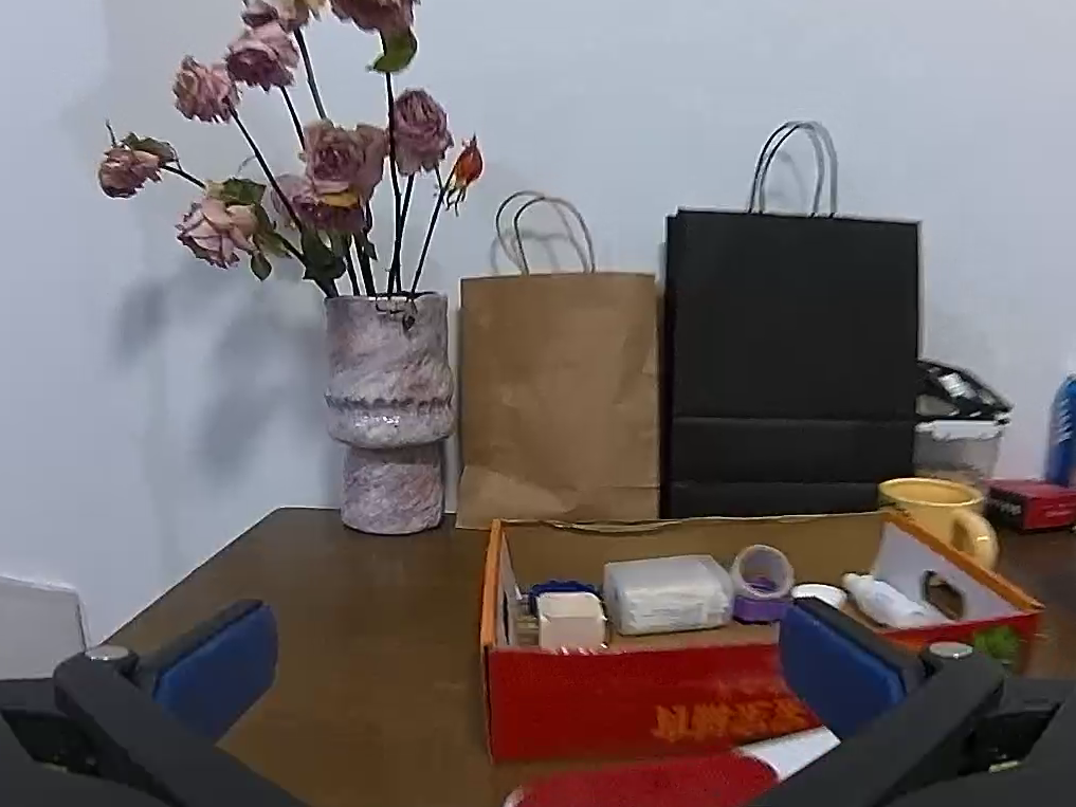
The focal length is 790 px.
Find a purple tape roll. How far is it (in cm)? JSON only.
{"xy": [765, 581], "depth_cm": 56.8}
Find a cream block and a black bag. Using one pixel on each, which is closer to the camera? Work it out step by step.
Cream block: pixel (569, 621), depth ≈ 51.0 cm
Black bag: pixel (789, 362), depth ≈ 72.8 cm
Compare the depths: 51.0 < 72.8
Answer: cream block
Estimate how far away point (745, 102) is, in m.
0.794
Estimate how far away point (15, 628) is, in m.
0.968
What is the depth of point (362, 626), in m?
0.568
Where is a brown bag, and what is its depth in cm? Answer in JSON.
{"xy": [562, 393], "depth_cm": 79.3}
